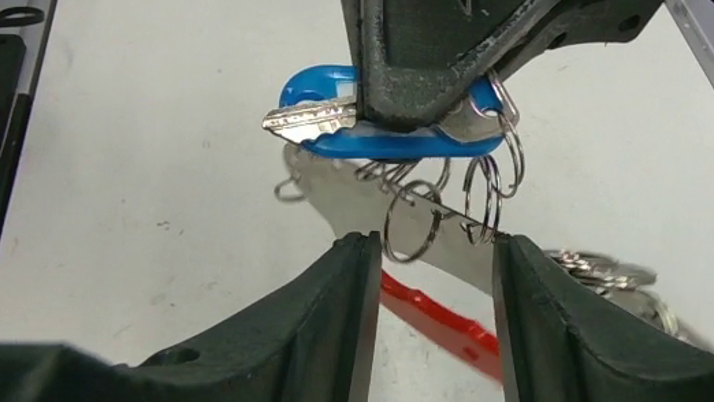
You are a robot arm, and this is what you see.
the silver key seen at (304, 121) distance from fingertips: 2.1 in.
